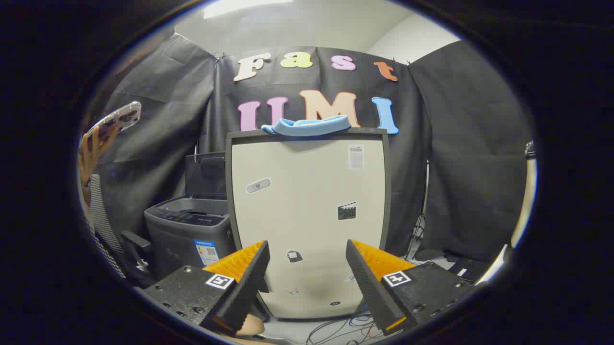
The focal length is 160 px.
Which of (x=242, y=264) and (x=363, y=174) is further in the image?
(x=363, y=174)

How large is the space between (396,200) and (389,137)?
450mm

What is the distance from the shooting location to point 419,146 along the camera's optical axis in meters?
0.859

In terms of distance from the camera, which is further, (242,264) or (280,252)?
(280,252)

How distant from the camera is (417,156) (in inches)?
33.94

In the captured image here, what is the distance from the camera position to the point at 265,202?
0.320 meters

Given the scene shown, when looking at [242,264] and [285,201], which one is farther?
[285,201]

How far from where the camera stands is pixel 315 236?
0.325m

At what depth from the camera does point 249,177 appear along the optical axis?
318mm

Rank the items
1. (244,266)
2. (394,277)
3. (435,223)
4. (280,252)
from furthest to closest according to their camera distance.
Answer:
(435,223), (280,252), (244,266), (394,277)

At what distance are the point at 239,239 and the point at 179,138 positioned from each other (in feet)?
2.346

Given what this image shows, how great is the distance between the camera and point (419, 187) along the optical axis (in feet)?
2.876

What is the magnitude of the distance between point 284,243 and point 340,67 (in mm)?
1202

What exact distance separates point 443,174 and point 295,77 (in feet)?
3.959

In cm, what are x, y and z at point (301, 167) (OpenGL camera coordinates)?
(-1.7, 2.7, -32.3)

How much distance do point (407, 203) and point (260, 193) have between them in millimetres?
936

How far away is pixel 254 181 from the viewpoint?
0.319 metres

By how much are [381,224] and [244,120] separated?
893 millimetres

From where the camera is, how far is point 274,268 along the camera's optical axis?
1.044 ft

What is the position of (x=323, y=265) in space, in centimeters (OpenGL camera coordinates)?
(3.2, -23.9, -32.4)

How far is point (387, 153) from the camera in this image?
331mm

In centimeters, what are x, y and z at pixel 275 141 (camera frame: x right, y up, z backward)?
(-7.3, 9.0, -31.9)

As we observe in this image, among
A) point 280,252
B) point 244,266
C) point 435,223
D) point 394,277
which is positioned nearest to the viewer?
point 394,277
